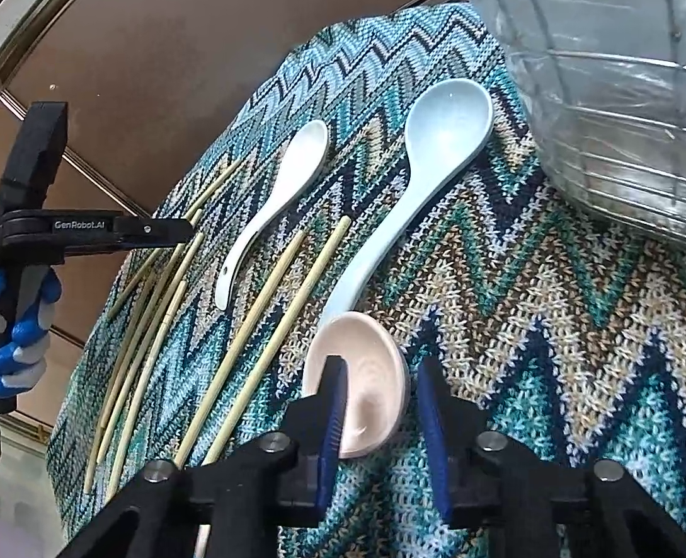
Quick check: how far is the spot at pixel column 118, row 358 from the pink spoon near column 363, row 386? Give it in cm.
24.0 centimetres

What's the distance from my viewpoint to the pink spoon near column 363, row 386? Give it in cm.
13.1 centimetres

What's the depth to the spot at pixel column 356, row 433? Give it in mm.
127 millimetres

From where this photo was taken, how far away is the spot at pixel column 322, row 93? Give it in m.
0.316 metres

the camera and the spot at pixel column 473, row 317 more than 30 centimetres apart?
No

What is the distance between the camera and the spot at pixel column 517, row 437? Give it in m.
0.107 metres

